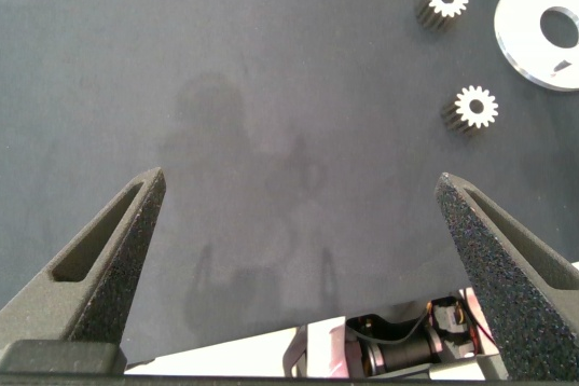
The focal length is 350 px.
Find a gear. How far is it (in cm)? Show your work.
Pixel: (469, 114)
Edges: (457, 96), (482, 126)
Apparent span = √((482 − 457)² + (126 − 96)²) = 39 px
Actual span ≈ 3.6 cm
Distance = focal length × actual span / apparent span = 350 × 3.6 / 39 = 32.3 cm
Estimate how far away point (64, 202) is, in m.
0.310
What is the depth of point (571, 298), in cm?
7.5
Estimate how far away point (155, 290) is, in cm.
30.4
